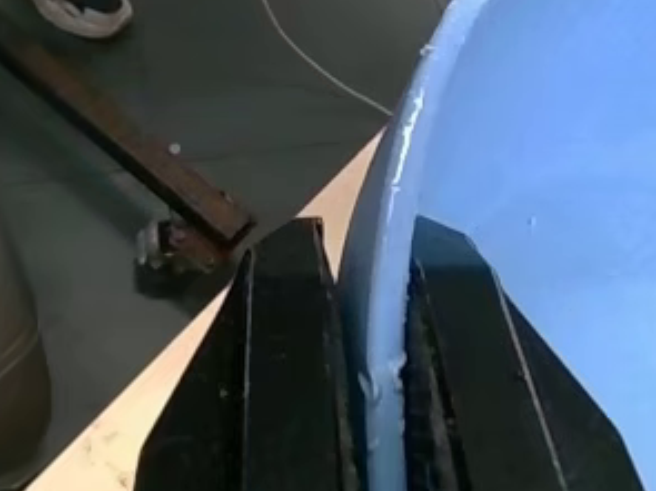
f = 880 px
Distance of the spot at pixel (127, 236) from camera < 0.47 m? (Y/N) N
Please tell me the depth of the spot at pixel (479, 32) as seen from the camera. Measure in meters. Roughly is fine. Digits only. 0.09
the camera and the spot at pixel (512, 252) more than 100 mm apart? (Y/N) Y
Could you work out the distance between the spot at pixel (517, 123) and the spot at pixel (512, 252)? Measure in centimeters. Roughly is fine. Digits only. 2
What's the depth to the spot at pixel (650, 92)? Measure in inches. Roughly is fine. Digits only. 5
